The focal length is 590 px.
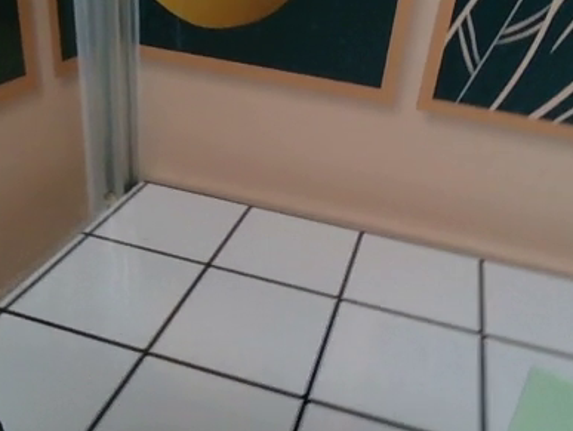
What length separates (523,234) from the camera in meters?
0.50

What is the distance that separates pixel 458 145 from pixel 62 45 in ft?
1.07

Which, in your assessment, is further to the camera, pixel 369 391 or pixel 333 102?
pixel 333 102

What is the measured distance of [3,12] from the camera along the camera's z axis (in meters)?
0.40

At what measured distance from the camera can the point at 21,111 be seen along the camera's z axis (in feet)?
1.40

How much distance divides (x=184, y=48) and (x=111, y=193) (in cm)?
14.6

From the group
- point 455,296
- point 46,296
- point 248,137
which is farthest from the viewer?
point 248,137

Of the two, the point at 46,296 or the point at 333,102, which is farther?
the point at 333,102

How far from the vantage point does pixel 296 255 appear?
46.0cm

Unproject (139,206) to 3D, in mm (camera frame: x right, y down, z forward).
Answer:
(-125, -7, 499)

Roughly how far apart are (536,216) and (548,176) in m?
0.04

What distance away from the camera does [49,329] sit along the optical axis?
0.36 metres

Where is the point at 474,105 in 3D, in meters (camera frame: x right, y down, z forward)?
(0.149, -0.086, 0.465)

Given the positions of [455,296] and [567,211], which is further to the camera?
[567,211]

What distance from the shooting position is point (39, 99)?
1.461 ft

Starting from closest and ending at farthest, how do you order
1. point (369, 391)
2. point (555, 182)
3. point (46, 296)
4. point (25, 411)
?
point (25, 411) < point (369, 391) < point (46, 296) < point (555, 182)

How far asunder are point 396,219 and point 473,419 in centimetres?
22.3

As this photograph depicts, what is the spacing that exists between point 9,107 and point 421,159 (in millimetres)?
321

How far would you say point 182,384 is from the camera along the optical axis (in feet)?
1.09

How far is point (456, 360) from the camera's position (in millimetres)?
372

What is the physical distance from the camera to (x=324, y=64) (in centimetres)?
48.2

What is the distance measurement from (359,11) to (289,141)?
4.87 inches

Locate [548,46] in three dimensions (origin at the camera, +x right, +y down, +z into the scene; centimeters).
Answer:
(19.3, -12.4, 43.3)
